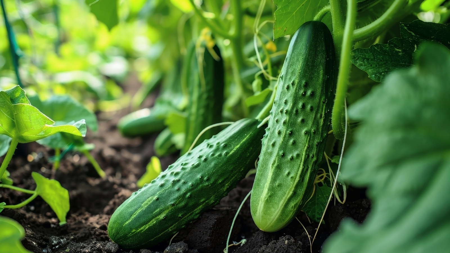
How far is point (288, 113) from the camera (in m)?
0.520
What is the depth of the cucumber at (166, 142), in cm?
76.7
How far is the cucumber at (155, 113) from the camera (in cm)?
86.7
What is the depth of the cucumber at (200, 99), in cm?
68.0
